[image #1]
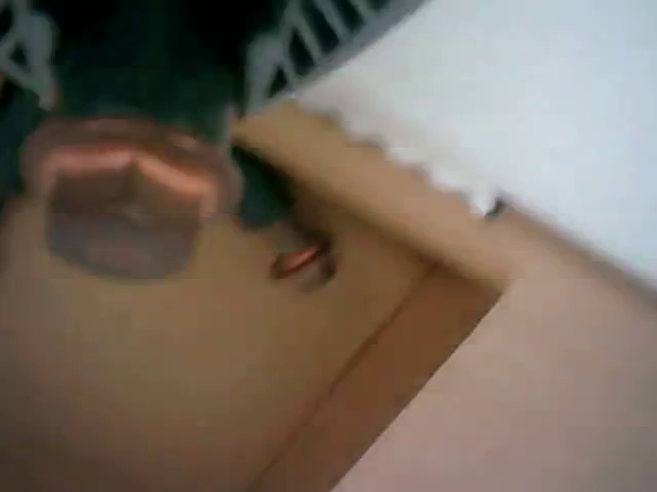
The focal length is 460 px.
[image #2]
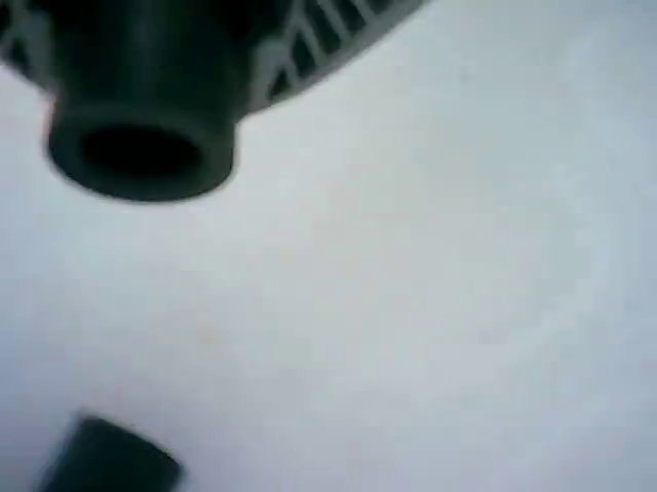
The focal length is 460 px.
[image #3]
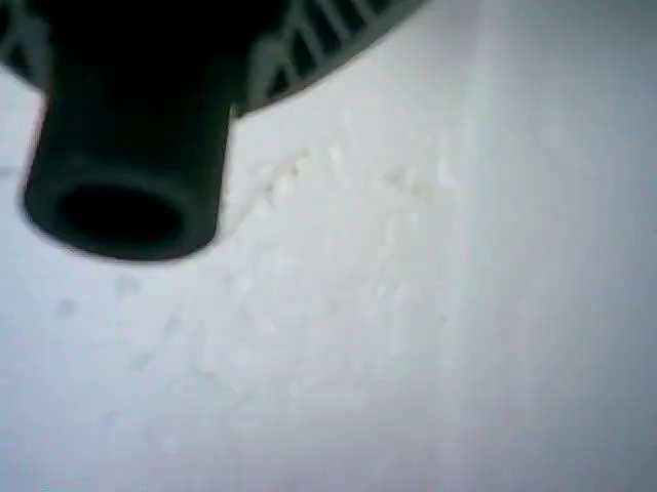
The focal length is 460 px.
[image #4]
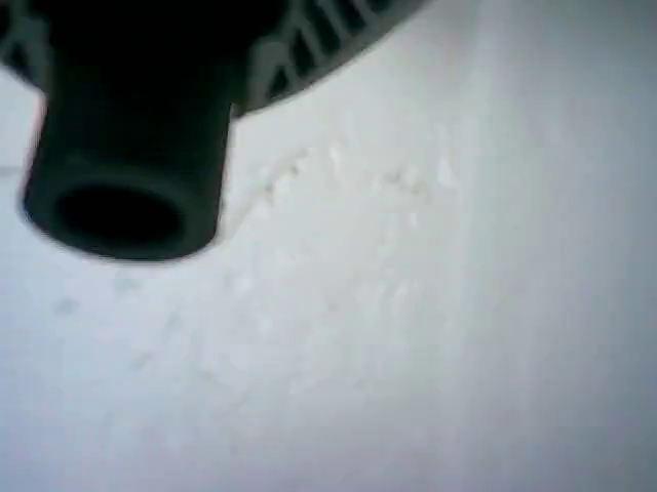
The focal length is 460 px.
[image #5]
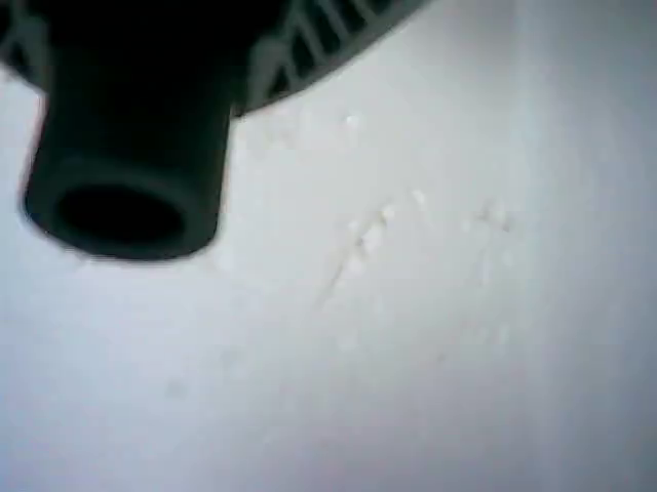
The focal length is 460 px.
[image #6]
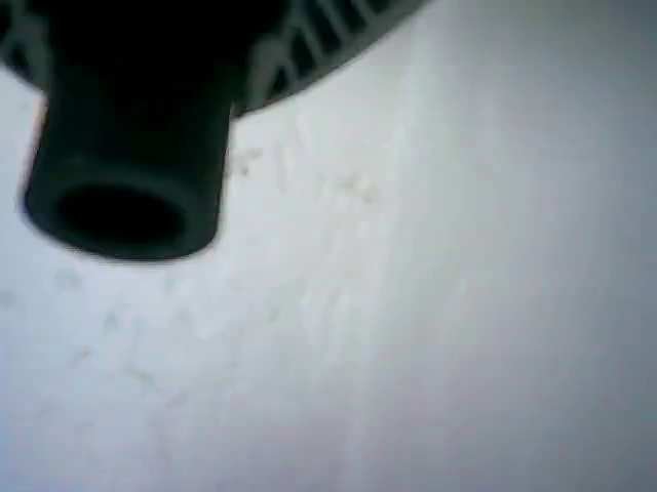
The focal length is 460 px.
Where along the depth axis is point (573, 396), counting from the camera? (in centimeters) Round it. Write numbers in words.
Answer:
twenty-six centimetres
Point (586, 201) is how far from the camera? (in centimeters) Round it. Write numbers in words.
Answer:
twenty-five centimetres
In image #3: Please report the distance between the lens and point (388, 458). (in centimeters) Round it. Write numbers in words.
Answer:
twenty-six centimetres
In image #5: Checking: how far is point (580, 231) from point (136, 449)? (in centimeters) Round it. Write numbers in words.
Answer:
twenty-six centimetres
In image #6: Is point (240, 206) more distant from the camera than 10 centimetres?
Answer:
yes
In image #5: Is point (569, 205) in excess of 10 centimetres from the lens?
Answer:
yes
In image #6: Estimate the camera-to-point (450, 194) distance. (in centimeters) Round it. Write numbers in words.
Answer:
twenty-four centimetres
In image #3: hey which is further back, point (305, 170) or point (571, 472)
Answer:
point (571, 472)
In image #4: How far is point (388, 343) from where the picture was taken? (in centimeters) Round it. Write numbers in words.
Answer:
twenty-five centimetres
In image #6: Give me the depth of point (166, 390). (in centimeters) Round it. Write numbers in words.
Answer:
twenty-four centimetres
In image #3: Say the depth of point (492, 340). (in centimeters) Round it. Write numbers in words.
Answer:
twenty-five centimetres
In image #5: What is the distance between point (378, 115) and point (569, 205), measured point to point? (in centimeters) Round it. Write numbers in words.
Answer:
eleven centimetres
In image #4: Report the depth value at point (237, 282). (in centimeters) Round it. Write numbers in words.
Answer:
twenty-four centimetres
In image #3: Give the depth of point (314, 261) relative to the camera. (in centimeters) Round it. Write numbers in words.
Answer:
twenty-four centimetres
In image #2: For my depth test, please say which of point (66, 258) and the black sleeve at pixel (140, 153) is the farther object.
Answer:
point (66, 258)
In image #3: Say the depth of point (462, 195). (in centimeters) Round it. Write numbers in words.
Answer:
twenty-four centimetres
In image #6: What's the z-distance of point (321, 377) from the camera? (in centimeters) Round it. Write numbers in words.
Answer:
twenty-five centimetres
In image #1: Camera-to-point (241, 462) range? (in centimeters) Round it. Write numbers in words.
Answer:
twenty-six centimetres
